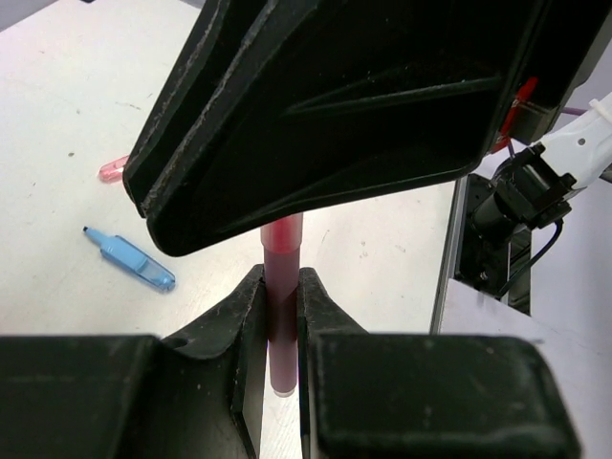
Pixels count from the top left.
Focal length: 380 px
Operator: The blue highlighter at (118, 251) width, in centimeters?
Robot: around 2.5 centimeters
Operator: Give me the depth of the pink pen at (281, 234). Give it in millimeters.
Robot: around 109 millimeters
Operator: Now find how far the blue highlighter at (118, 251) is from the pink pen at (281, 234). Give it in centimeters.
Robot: around 33.8 centimeters
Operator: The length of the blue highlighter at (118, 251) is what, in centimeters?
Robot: around 11.9 centimeters
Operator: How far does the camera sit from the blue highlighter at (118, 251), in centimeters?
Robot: around 39.2 centimeters
